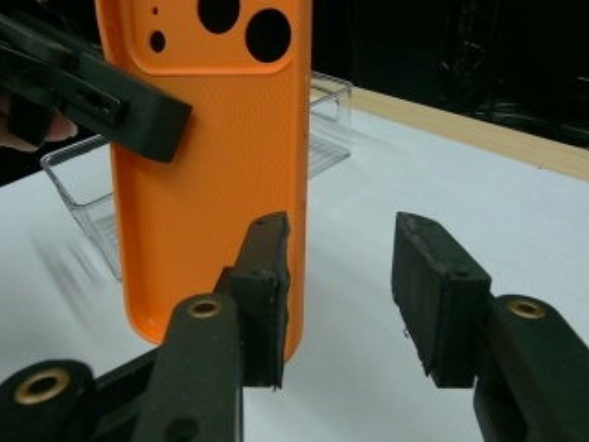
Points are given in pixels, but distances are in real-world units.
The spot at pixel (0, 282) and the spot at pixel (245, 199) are 11 inches apart.
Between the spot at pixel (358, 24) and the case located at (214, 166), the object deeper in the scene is the spot at pixel (358, 24).
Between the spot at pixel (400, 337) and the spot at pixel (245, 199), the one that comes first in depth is the spot at pixel (245, 199).
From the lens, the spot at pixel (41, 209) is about 15 inches away.
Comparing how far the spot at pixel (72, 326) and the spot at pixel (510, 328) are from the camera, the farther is the spot at pixel (72, 326).
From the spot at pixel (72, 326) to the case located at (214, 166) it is 8 inches.
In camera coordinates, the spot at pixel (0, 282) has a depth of 12 inches.
